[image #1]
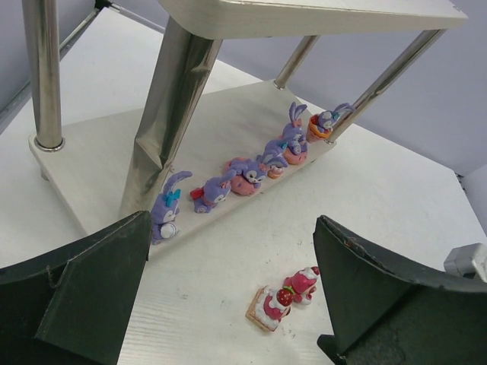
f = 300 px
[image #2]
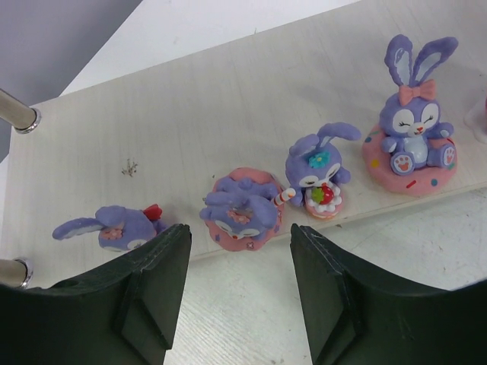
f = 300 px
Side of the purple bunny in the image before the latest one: left.
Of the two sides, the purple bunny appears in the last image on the right.
